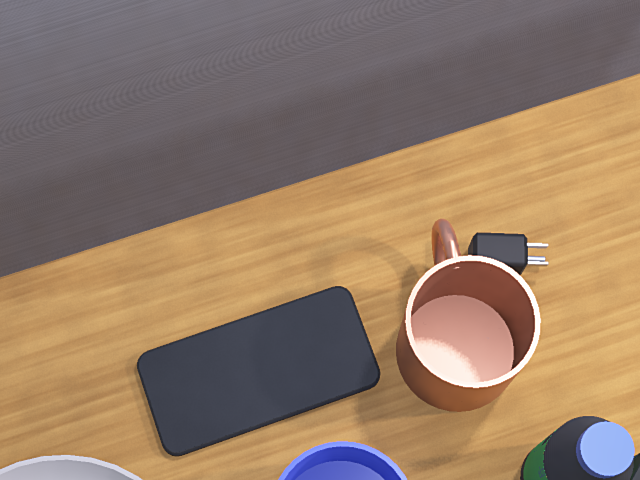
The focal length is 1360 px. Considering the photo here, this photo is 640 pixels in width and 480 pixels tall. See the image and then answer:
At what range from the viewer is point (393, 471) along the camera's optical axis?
32.98 inches

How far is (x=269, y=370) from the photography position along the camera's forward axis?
91.5cm

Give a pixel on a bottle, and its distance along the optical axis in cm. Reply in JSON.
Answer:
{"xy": [582, 452], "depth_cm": 75.8}

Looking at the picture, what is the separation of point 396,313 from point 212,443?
15.3 cm

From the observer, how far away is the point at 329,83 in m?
1.559

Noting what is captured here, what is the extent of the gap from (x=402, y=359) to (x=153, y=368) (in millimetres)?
167

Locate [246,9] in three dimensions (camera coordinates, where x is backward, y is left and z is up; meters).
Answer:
(-1.309, 0.071, 0.221)

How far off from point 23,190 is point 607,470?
3.149 feet

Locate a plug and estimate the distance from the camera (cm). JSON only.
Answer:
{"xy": [506, 250], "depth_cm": 91.2}

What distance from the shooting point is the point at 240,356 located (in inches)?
36.10

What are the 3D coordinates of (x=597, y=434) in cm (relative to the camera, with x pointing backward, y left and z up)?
(-76.1, -15.5, -10.8)

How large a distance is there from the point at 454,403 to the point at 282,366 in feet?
0.388

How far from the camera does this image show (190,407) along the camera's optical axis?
2.976 ft

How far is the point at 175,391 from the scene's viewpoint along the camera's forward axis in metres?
0.910

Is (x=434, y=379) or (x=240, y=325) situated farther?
(x=240, y=325)

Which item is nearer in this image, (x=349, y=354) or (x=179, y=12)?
(x=349, y=354)

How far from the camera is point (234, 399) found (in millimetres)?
909

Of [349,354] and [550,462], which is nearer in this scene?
[550,462]

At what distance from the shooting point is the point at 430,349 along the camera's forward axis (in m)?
0.924
